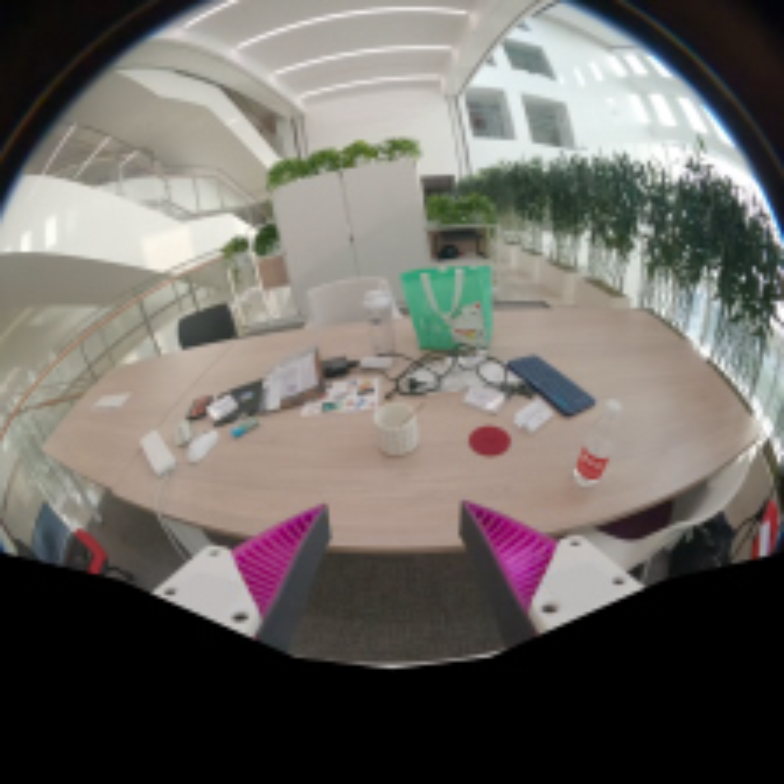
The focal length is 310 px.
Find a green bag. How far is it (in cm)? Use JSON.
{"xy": [446, 306], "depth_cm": 86.4}
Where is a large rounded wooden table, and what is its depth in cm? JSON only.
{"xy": [211, 491], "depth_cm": 56.8}
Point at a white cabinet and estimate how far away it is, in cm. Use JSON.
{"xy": [351, 225], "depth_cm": 271.8}
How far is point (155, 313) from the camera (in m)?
3.29
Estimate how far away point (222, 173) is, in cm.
393.6
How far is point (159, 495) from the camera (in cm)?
55.5
